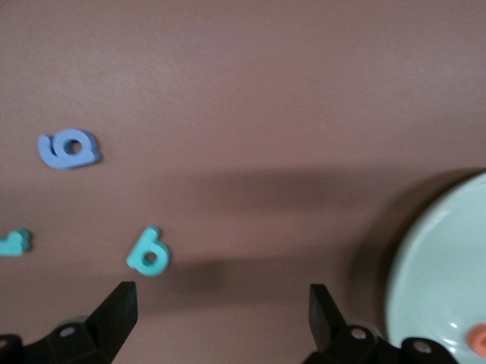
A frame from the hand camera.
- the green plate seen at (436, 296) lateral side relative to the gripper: right
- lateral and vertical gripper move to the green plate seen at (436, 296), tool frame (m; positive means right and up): 0.161, -0.036
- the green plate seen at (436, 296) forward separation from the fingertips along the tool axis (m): 0.059
